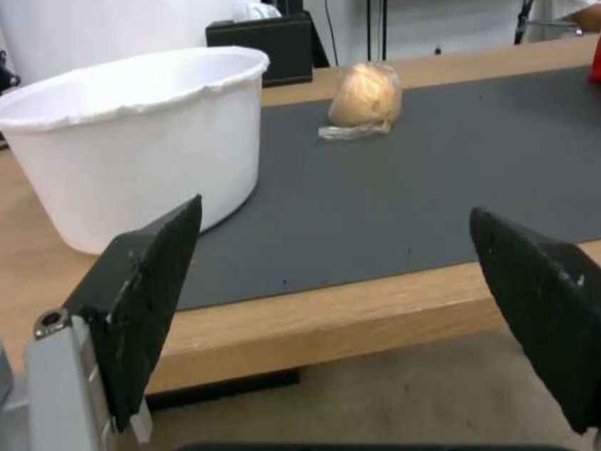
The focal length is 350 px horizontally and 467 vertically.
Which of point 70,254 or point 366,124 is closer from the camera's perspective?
point 70,254

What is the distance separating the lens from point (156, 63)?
407 millimetres

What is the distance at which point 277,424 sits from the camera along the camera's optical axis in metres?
1.04

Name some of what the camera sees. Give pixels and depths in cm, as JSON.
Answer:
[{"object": "bowl", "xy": [130, 139], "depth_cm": 23.2}]

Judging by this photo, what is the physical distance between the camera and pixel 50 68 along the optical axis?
743 millimetres

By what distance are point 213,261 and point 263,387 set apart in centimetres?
95.2

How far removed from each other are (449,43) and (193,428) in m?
3.02

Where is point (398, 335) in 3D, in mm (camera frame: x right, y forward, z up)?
(64, 226, -53)

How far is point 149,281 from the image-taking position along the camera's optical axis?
9.6cm

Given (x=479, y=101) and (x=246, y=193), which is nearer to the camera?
(x=246, y=193)

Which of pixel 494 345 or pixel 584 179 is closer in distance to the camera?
pixel 584 179

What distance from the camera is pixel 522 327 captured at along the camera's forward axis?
100mm

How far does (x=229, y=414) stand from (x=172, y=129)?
3.221 ft

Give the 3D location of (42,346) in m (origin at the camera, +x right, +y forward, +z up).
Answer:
(-0.052, 0.071, -0.018)

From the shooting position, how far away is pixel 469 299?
0.22 meters

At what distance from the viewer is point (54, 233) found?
32.7cm

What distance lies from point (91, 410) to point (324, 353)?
17.4 cm

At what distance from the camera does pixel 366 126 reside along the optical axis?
420 millimetres
